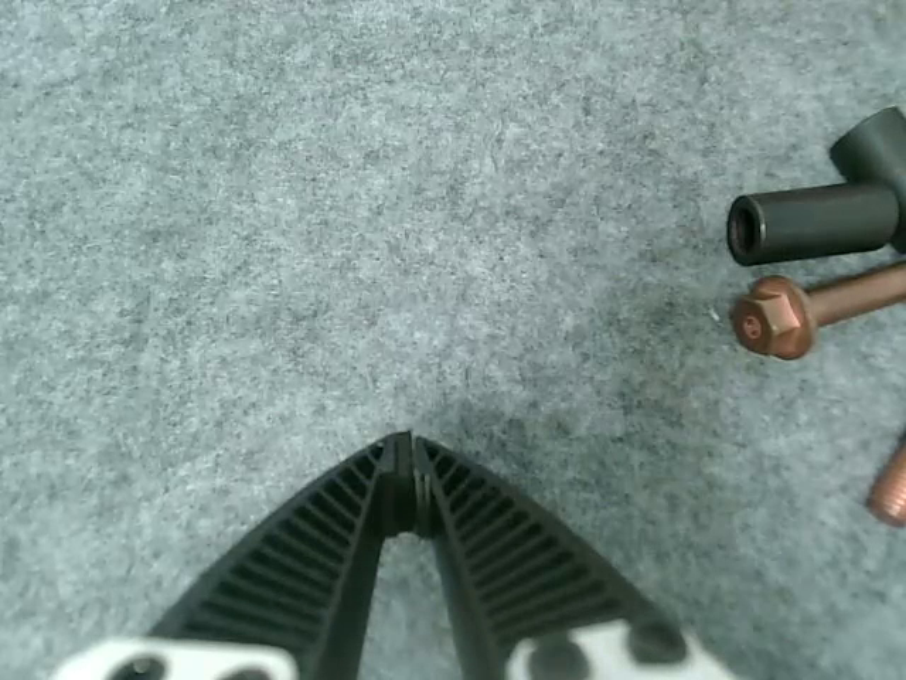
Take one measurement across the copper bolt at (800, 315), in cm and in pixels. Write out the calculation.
Actual size ≈ 3.6 cm
Edges: (734, 322), (880, 308)
Size in the image = √((880 - 734)² + (322 - 308)²) = 147 px
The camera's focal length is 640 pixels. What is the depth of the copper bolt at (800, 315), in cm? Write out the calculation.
Distance = focal length · actual size / size in the image = 640 · 3.6 / 147 = 15.7 cm
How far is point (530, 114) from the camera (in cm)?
18.3
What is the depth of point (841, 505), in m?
0.152
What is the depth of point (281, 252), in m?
0.172
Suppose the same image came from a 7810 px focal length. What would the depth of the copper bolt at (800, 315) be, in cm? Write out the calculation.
Distance = focal length · actual size / size in the image = 7810 · 3.6 / 147 = 191.3 cm
